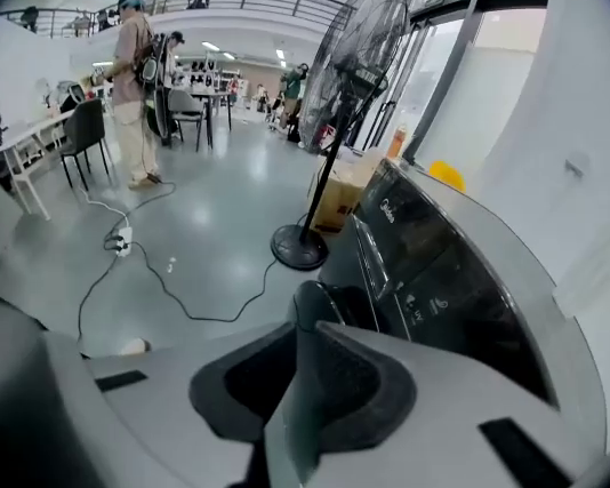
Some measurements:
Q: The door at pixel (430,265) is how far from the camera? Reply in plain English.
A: The door at pixel (430,265) lies at roughly 13.2 cm from the camera.
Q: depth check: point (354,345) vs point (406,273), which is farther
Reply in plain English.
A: When point (354,345) and point (406,273) are compared by camera distance, the farther is point (406,273).
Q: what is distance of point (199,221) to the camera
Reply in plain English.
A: The distance from the camera to point (199,221) is 113.4 cm.
